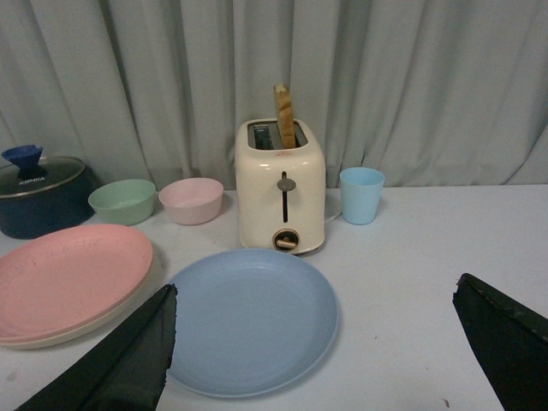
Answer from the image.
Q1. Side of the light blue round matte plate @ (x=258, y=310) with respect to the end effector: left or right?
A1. Left

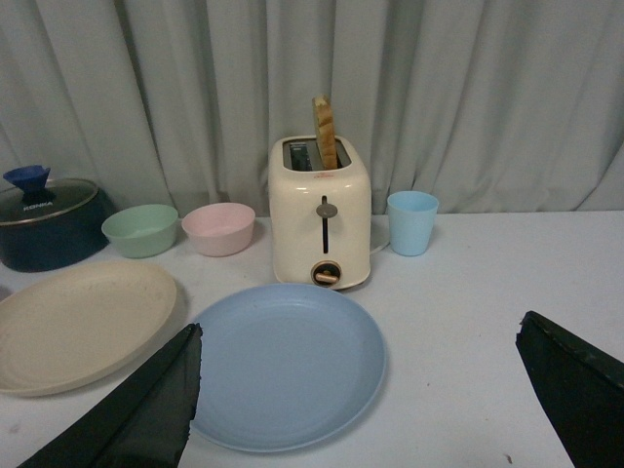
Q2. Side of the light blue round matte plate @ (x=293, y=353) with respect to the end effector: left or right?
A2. Left

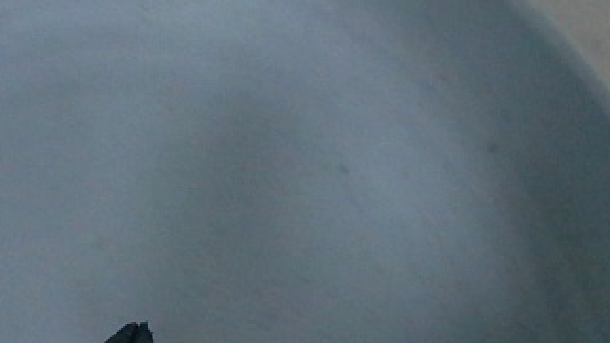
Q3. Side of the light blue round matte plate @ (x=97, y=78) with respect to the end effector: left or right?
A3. Left

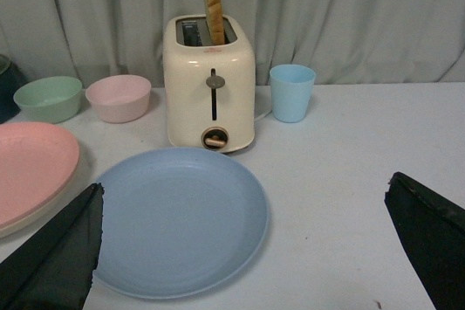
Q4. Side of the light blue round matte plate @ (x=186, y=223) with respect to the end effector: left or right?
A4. Left

